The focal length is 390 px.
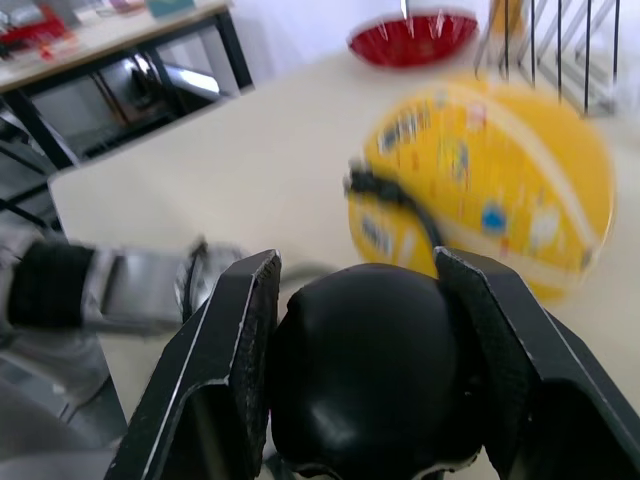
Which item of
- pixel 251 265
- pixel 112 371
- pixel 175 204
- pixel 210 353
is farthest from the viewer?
pixel 175 204

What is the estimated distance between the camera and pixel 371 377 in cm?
6.7

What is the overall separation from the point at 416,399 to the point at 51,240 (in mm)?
288

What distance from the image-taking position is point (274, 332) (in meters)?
0.086

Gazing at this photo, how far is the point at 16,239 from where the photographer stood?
252mm

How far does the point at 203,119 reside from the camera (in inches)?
29.85

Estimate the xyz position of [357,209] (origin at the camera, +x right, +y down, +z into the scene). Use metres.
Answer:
(0.026, -0.018, 0.268)

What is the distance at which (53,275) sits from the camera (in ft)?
0.835

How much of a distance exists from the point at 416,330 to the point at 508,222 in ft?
0.537

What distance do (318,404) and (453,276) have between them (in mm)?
40

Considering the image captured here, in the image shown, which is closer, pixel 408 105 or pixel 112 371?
pixel 408 105

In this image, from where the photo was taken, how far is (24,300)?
0.814ft

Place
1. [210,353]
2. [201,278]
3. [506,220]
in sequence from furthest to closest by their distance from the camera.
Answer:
[201,278], [506,220], [210,353]

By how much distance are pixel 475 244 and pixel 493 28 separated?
0.540 metres

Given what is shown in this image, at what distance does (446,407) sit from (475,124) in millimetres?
192

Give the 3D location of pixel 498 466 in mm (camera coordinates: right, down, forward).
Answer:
(30, 39, 66)

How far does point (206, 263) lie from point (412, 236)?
0.144m

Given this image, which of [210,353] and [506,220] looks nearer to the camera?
[210,353]

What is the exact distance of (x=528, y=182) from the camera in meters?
0.206

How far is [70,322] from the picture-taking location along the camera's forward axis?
25.8cm

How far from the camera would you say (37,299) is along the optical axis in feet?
0.819

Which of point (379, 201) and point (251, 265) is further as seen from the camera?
point (379, 201)

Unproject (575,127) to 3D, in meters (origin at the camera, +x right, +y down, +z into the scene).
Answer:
(0.146, -0.061, 0.221)
